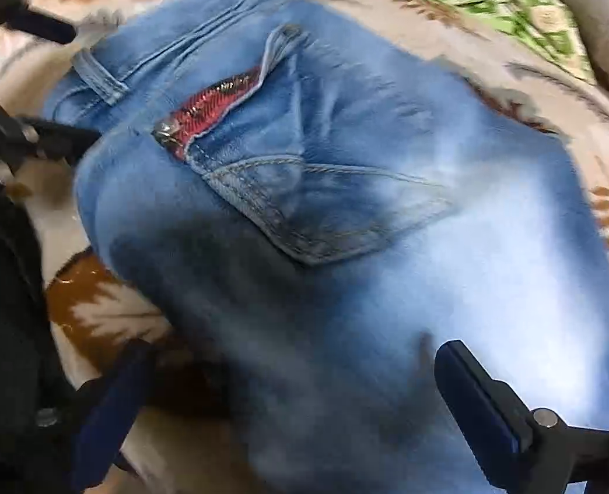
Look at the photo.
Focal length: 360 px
**Question:** Need depth of pixel (x=373, y=422) from the camera.
**Answer:** 0.115 meters.

**Question:** Work out how far pixel (x=472, y=49) is from the camera's viewpoint.
**Answer:** 0.306 meters.

**Question:** Of pixel (x=525, y=64) and pixel (x=46, y=239), is the latter farther from the camera? Reply YES or NO.
**Answer:** NO.

**Question:** Which is farther away in this picture, pixel (x=505, y=73) or pixel (x=509, y=207)?
**Answer:** Pixel (x=505, y=73).

**Question:** What's the depth of pixel (x=56, y=199) in this frame?
**Answer:** 0.170 meters.

**Question:** For the log: distance between pixel (x=505, y=73) and pixel (x=46, y=239)?
**Answer:** 0.411 meters.

